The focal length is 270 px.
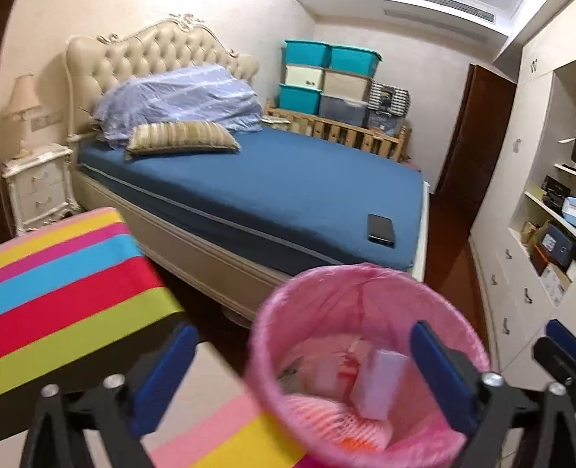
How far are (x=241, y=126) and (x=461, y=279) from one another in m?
2.02

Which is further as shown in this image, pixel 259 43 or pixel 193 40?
pixel 259 43

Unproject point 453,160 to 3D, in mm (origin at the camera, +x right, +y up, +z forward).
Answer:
(2163, 1015, 2945)

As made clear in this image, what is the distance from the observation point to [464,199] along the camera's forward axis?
3025mm

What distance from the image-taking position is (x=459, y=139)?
280.1cm

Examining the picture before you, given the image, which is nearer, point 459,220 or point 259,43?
point 259,43

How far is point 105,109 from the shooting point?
1129 millimetres

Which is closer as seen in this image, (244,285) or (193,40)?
(244,285)

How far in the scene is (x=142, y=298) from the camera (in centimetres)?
23.7

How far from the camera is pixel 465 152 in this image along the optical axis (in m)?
2.82

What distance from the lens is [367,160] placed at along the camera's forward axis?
167.8cm

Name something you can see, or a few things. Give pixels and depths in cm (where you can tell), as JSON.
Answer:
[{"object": "striped mat", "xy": [235, 464], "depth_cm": 12.4}, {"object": "blurred white box", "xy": [380, 384]}, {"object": "bed", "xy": [287, 183], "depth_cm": 97.9}, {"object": "white nightstand", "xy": [41, 183]}]

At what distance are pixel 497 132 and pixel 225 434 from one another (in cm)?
386.6

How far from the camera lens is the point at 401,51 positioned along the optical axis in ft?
9.34

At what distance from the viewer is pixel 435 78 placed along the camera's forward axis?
2767 mm

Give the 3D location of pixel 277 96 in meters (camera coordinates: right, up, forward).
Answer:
(-0.161, 1.825, 3.207)

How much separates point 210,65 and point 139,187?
4.288 ft

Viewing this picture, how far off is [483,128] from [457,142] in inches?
17.07
